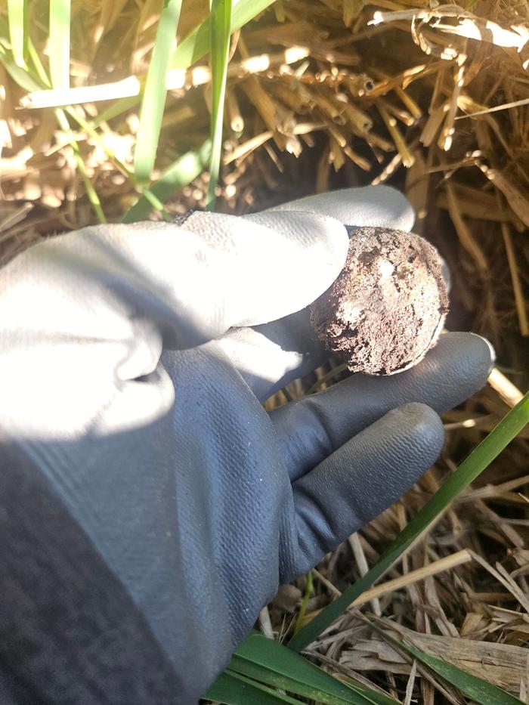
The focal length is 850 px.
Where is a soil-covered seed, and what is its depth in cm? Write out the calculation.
Location: (383, 301)
Endpoints: (357, 371), (410, 233)
Size in pixels = √((410 − 357)² + (371 − 233)²) = 148 px
Physical size ≈ 4.1 cm
Depth = focal length × physical size / size in pixels = 850 × 4.1 / 148 = 23.5 cm
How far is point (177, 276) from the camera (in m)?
0.204
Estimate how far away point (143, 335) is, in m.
0.207
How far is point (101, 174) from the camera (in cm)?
28.3
